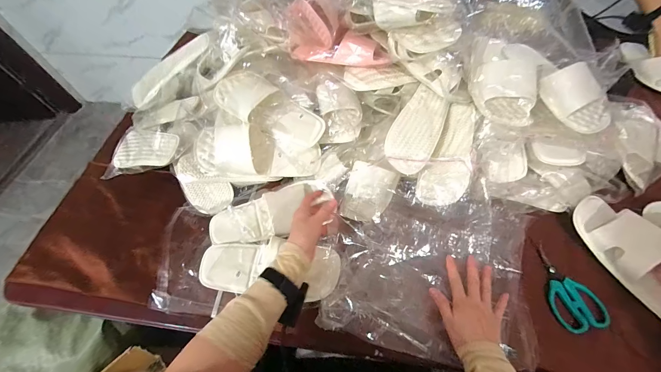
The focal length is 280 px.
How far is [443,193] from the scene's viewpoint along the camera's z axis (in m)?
0.56

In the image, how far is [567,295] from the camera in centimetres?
50.0

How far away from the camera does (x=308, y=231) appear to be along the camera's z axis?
461 millimetres

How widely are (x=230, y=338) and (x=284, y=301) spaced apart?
0.276 ft

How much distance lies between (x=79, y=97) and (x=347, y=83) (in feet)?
7.57

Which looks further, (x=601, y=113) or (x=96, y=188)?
(x=96, y=188)

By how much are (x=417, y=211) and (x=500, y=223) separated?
0.522ft

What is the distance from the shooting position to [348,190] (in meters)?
0.61

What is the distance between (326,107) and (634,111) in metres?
0.69

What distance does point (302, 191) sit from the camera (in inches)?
23.75

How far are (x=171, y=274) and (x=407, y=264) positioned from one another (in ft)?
1.54

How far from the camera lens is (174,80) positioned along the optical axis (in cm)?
70.7

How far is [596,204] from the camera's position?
57.1 cm

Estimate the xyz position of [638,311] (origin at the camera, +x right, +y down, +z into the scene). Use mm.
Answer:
(526, 214, 480)

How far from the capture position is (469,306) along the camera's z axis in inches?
18.00

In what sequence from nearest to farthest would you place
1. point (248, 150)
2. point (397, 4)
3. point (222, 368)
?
1. point (222, 368)
2. point (397, 4)
3. point (248, 150)

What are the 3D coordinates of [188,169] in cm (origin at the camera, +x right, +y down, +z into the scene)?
(-31.8, -3.7, 62.8)

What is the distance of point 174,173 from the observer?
25.48 inches

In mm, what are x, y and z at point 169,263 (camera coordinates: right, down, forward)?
(-328, 157, 572)

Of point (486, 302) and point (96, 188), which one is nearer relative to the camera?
point (486, 302)

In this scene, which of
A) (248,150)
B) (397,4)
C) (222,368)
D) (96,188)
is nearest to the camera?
(222,368)

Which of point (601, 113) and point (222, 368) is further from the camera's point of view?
point (601, 113)

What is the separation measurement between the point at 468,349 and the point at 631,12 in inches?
42.99
